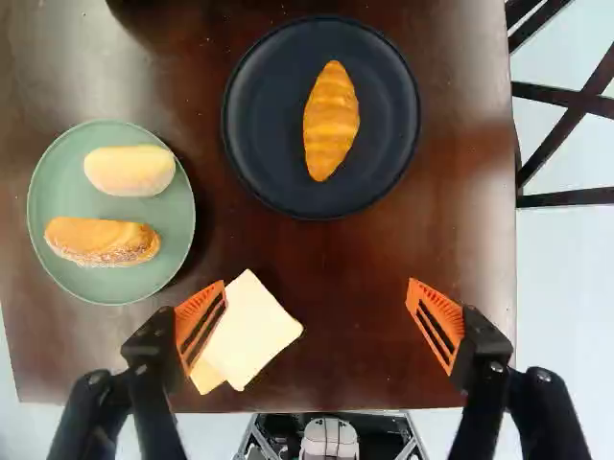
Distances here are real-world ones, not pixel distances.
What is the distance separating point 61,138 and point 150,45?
18.1 centimetres

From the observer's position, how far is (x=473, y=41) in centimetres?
28.9

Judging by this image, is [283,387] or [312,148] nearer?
[312,148]

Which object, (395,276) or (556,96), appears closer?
(395,276)

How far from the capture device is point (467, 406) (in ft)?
0.292

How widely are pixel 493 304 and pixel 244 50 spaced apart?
488 millimetres

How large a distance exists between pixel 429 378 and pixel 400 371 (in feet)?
0.137

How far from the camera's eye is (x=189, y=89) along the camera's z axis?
12.31 inches

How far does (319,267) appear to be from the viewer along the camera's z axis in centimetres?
32.0

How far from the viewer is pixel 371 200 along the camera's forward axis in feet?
0.978

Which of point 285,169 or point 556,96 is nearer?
point 285,169

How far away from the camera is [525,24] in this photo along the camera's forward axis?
15.37 inches

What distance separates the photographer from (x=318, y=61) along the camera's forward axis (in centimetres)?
29.7

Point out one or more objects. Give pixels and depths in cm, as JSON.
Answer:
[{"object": "green plate", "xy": [72, 205], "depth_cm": 32.6}, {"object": "dark round plate", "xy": [264, 159], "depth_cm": 31.0}, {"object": "croissant", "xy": [332, 121], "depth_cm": 25.9}, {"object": "table", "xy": [384, 260], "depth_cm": 31.5}]

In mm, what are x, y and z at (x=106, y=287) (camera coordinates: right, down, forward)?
(-304, 68, 326)

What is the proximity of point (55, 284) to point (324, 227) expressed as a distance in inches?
16.79

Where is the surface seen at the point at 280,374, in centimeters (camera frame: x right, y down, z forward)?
(-5.2, 19.5, 33.1)

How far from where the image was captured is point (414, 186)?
30.6 centimetres
